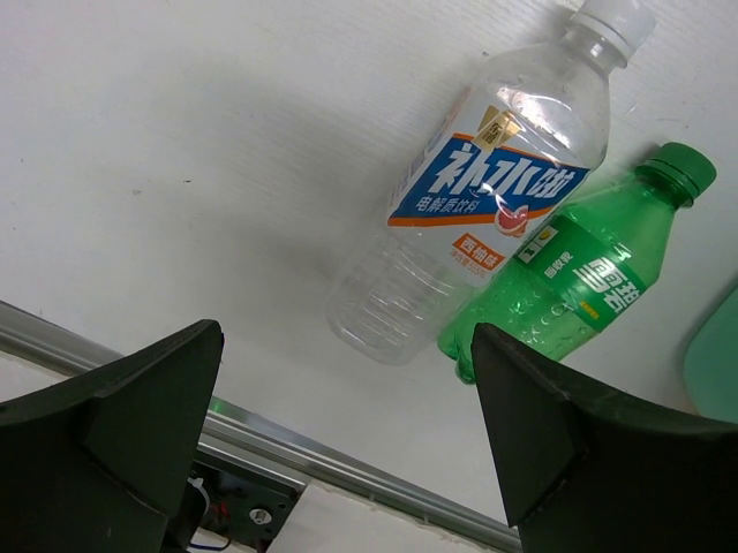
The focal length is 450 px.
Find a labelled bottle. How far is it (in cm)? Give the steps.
Pixel: (524, 138)
Endpoints: (439, 131), (548, 212)
Span in pixels = sqrt((548 - 439)**2 + (212 - 131)**2) = 136 px
Actual span ~ 6.0 cm
Depth = focal length * actual span / span in pixels = 450 * 6.0 / 136 = 19.9 cm
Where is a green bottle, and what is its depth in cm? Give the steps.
Pixel: (595, 258)
Endpoints: (465, 382), (701, 155)
Span in pixels = sqrt((701 - 465)**2 + (382 - 155)**2) = 327 px
Actual span ~ 15.9 cm
Depth = focal length * actual span / span in pixels = 450 * 15.9 / 327 = 21.9 cm
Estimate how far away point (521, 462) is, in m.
0.102
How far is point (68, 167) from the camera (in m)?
0.277
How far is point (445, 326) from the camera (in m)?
0.236
